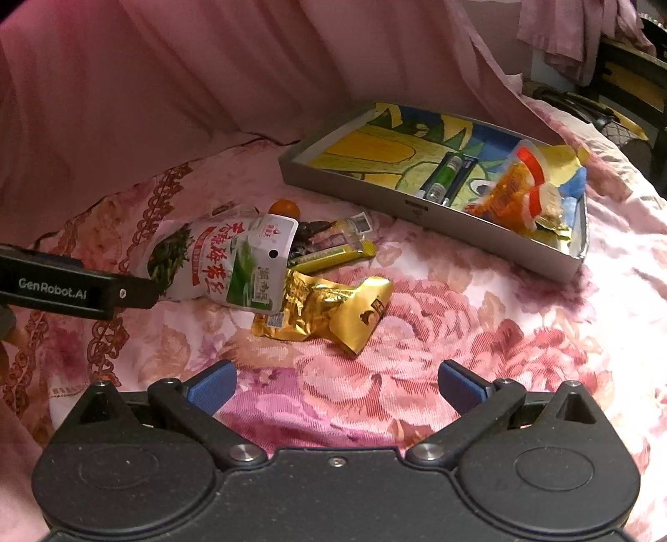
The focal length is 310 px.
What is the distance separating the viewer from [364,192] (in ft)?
1.03

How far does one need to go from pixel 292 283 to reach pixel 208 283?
0.244 ft

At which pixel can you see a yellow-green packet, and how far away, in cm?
[334,246], 27.9 cm

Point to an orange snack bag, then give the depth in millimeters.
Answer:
(517,188), 226 millimeters

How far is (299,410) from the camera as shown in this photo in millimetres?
190

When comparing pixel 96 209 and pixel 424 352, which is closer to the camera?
pixel 424 352

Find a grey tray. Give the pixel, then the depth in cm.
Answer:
[417,211], 28.8 cm

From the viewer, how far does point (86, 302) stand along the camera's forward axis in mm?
101

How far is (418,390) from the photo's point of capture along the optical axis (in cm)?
20.2

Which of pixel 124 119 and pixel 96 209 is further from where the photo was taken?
pixel 124 119

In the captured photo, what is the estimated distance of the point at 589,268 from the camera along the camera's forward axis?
0.831ft

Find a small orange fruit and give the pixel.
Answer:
(284, 207)

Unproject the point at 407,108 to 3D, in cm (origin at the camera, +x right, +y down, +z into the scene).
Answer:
(11.8, -30.0, 44.9)

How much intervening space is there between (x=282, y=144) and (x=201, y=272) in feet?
1.02

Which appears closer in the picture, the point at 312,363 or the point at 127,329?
the point at 312,363

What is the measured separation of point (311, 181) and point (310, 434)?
0.906ft

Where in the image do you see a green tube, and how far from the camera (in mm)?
(446,175), 313 mm

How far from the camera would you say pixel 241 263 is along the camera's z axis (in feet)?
0.82

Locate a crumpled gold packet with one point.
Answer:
(329, 309)

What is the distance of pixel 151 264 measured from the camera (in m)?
0.26

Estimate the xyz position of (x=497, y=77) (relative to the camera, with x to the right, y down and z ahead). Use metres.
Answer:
(0.265, -0.349, 0.378)

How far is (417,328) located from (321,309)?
0.250 ft

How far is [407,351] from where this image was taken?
22.4cm
